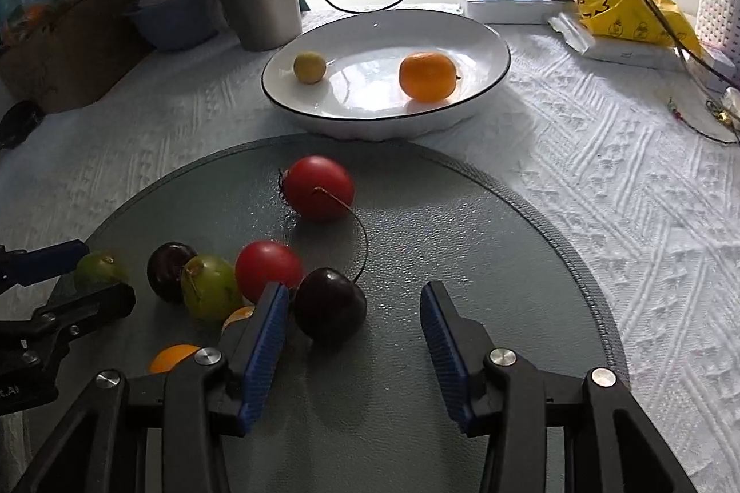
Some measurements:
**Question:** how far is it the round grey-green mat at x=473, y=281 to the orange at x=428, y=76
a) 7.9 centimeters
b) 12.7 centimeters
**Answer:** b

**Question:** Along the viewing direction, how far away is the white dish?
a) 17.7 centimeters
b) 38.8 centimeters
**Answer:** a

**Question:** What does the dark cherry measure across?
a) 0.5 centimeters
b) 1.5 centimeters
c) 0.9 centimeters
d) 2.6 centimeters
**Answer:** d

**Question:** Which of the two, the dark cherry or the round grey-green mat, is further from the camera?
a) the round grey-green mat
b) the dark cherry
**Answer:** a

